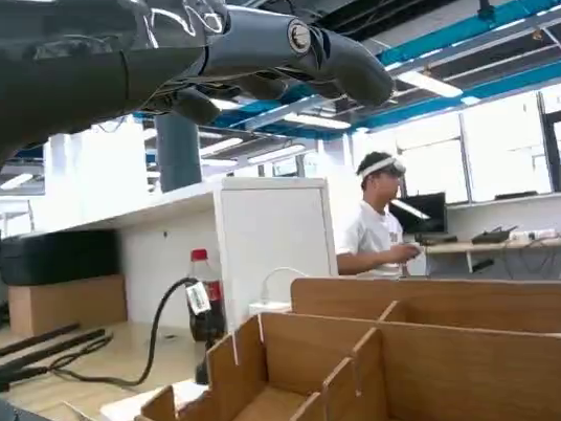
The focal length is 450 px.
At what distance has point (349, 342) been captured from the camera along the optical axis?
0.834 ft

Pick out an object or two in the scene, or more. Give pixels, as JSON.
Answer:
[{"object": "box", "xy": [449, 367]}]

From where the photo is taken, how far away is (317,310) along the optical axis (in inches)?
11.67

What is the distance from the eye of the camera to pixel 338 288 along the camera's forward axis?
285 millimetres

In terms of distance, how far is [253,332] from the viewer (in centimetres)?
30.2

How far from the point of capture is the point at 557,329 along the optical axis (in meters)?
0.196

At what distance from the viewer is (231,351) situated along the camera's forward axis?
0.289 metres

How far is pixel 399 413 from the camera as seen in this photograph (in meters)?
0.231

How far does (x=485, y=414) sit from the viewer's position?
0.201m
